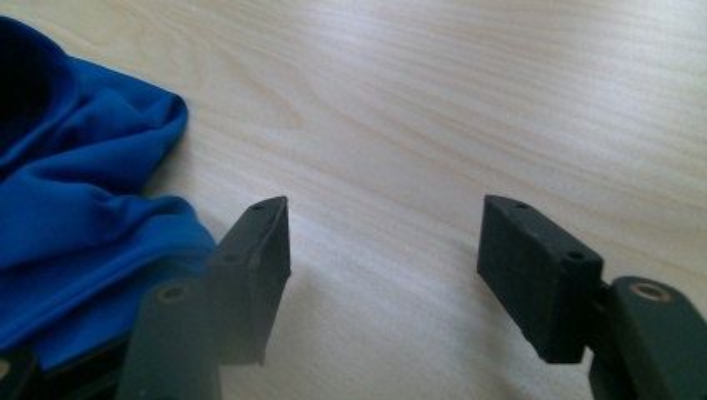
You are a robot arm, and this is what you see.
Operator: How far is the cloth @ (75, 192) away from the spot at pixel (65, 217)? Measure in centimetres.
Robot: 0.7 cm
Operator: How far off is the cloth @ (75, 192) from whoever took this picture? Measure in centimetres.
Robot: 9.8 cm
Operator: Give me the depth of the spot at pixel (279, 330). Measure in centimetres.
Robot: 10.8 cm
Operator: i need the depth for the spot at pixel (269, 122)
Measure in centimetres.
Robot: 15.2 cm
